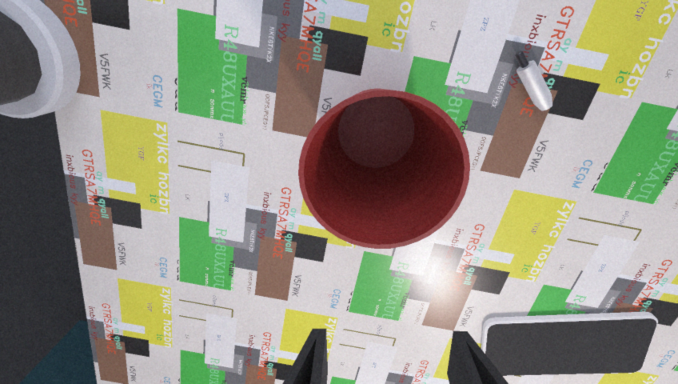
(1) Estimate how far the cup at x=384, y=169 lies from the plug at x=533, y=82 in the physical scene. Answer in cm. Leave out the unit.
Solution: 12
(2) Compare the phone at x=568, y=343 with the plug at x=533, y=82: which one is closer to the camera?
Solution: plug
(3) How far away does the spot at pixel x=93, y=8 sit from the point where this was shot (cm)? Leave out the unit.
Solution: 25
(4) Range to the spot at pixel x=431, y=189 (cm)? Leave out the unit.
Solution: 23
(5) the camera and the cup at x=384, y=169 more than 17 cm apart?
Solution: yes
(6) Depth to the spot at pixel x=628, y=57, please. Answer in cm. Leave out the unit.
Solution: 25
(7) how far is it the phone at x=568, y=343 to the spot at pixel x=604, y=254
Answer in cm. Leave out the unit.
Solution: 10
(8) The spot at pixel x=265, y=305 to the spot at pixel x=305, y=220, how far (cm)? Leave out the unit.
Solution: 11
